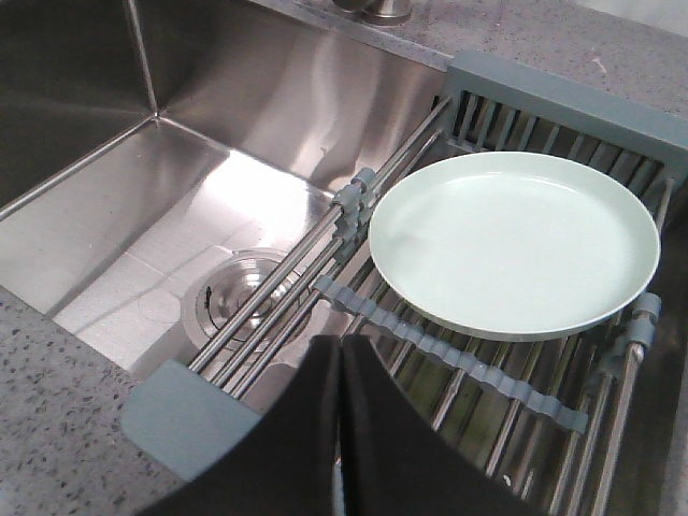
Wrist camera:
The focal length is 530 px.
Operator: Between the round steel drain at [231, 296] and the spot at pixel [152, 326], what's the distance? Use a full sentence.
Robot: The direct distance between the round steel drain at [231, 296] and the spot at pixel [152, 326] works out to 73 mm.
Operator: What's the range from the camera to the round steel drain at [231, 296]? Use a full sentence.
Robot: From the lens, the round steel drain at [231, 296] is about 487 mm away.
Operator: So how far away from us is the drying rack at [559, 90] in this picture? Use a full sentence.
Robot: Along the camera's viewing axis, the drying rack at [559, 90] is 383 mm out.
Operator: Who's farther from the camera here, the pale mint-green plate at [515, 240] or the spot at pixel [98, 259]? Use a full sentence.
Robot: Given the pale mint-green plate at [515, 240] and the spot at pixel [98, 259], the farther one from the lens is the spot at pixel [98, 259].
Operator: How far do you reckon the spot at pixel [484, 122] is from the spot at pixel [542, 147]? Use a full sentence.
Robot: Between the spot at pixel [484, 122] and the spot at pixel [542, 147], the distance is 48 mm.
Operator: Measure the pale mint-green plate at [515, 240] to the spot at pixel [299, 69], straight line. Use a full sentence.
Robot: The real-world distance between the pale mint-green plate at [515, 240] and the spot at pixel [299, 69] is approximately 273 mm.
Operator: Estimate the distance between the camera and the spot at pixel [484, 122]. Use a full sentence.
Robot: The range from the camera to the spot at pixel [484, 122] is 418 mm.
